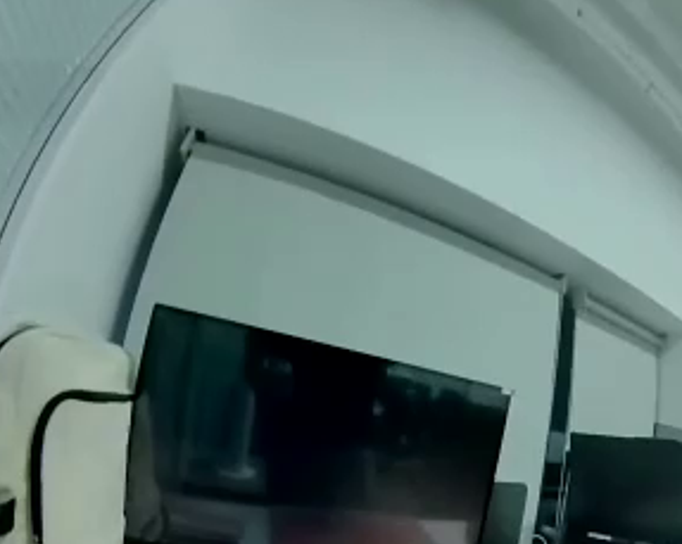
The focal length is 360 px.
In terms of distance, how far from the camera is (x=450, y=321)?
1.023 m

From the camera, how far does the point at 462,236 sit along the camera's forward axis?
113.4 centimetres

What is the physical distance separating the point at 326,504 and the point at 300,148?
867 mm

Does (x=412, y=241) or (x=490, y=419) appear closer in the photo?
(x=490, y=419)

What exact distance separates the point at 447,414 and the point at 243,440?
33.6 cm

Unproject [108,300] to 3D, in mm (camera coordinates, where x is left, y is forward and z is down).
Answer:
(539, 811, 38)

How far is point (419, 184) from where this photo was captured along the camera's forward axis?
1.030 metres

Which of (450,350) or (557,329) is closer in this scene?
(450,350)

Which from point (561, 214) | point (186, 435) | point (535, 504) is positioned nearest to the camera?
point (186, 435)

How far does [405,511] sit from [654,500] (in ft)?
1.675

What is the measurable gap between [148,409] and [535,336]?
112.2cm

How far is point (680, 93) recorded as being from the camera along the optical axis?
50.07 inches

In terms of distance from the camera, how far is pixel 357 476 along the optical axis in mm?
502

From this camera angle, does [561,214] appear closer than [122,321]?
No

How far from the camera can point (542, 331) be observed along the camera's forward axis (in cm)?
110.9

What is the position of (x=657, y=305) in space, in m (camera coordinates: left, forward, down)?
(-1.316, 1.174, 0.054)

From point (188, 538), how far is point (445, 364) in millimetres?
776

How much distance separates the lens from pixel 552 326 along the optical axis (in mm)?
1128

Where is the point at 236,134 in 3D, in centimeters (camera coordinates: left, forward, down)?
(28.0, 100.2, -37.0)

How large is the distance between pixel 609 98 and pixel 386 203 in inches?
56.82

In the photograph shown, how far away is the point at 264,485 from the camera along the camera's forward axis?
47.7 centimetres

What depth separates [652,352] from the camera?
1352mm

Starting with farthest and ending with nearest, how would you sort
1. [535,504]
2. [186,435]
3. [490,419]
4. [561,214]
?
1. [561,214]
2. [535,504]
3. [490,419]
4. [186,435]
